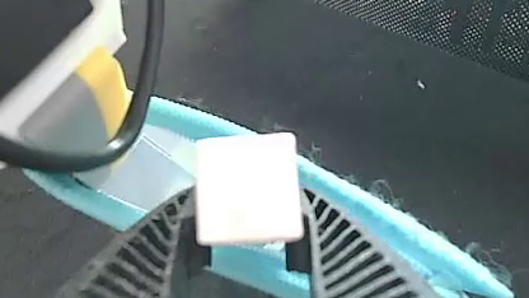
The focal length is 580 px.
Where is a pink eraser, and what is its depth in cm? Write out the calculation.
Position in the image: (248, 185)
Edges: (246, 135), (250, 243)
Size in pixels = √((250 - 246)² + (243 - 135)²) = 108 px
Physical size ≈ 2.1 cm
Depth = focal length × physical size / size in pixels = 580 × 2.1 / 108 = 11.3 cm
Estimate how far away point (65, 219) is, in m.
0.35
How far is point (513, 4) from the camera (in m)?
0.46
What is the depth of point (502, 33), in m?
0.49
